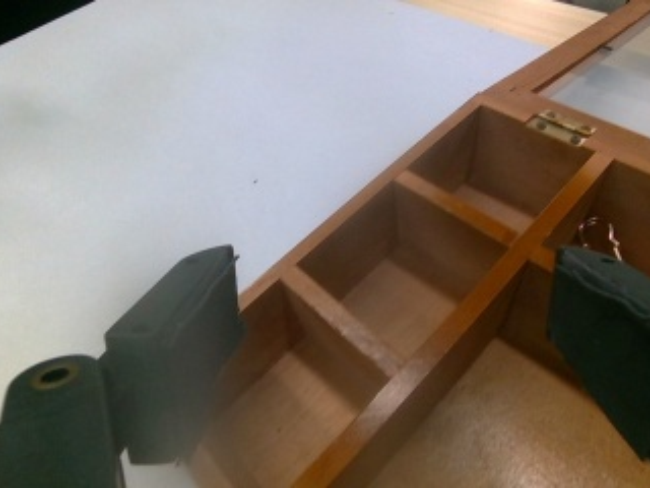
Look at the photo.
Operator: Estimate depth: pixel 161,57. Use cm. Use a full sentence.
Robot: From the look of it, pixel 161,57 is 39.2 centimeters from the camera.
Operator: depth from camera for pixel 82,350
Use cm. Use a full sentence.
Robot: The camera depth at pixel 82,350 is 22.5 centimeters.
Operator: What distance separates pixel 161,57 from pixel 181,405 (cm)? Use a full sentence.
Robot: The direct distance between pixel 161,57 and pixel 181,405 works out to 39.0 centimeters.
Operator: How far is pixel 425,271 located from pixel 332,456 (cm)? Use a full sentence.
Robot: Pixel 332,456 lies at a distance from pixel 425,271 of about 10.7 centimeters.
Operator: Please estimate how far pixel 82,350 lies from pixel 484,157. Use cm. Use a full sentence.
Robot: distance from pixel 82,350 to pixel 484,157 is roughly 22.4 centimeters
